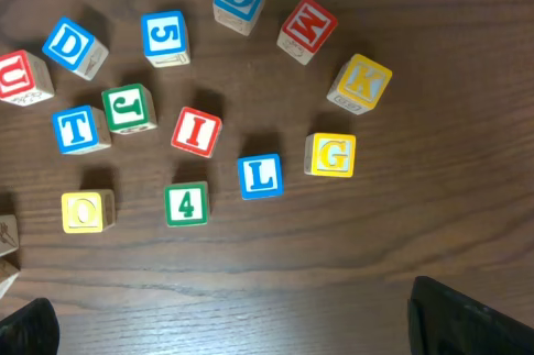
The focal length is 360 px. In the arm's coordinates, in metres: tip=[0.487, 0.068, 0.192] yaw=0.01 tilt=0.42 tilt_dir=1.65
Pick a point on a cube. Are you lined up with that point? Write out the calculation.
Cube: pixel (20, 77)
Going straight down, the gripper lands at: (229, 228)
Offset right in the picture ≈ -0.155 m
Offset up in the picture ≈ 0.115 m
Picture right, in the arm's axes = (cos(yaw), sin(yaw)) = (cos(0.01), sin(0.01)) = (1.000, 0.010)
Picture up, in the arm's axes = (-sin(yaw), cos(yaw)) = (-0.010, 1.000)
Move = offset right · picture right + offset up · picture up = -0.155 · (1.000, 0.010) + 0.115 · (-0.010, 1.000) = (-0.156, 0.113) m
Goal = tip + move = (0.487, 0.068) + (-0.156, 0.113) = (0.331, 0.181) m
Distance to move = √((-0.156)² + 0.113²) = 0.193 m
Lined up (within 0.02 m)? 0.193 ≥ 0.02, so no
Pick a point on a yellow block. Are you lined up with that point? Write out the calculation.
Yellow block: pixel (333, 145)
Going straight down, the gripper lands at: (229, 228)
Offset right in the picture ≈ 0.074 m
Offset up in the picture ≈ 0.064 m
Picture right, in the arm's axes = (cos(yaw), sin(yaw)) = (cos(0.01), sin(0.01)) = (1.000, 0.010)
Picture up, in the arm's axes = (-sin(yaw), cos(yaw)) = (-0.010, 1.000)
Move = offset right · picture right + offset up · picture up = 0.074 · (1.000, 0.010) + 0.064 · (-0.010, 1.000) = (0.073, 0.065) m
Goal = tip + move = (0.487, 0.068) + (0.073, 0.065) = (0.560, 0.133) m
Distance to move = √(0.073² + 0.065²) = 0.098 m
Lined up (within 0.02 m)? 0.098 ≥ 0.02, so no
